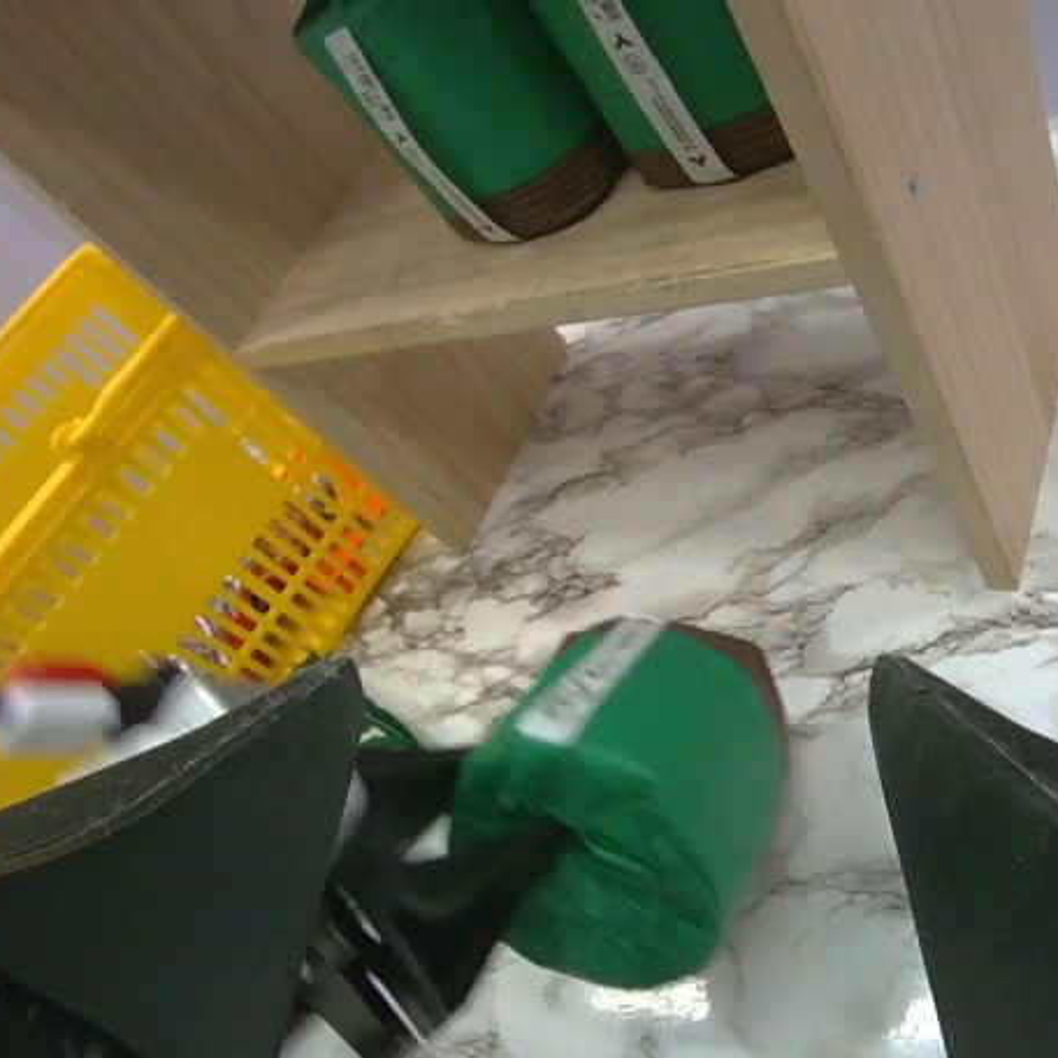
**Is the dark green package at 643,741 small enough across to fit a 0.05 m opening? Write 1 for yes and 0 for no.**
0

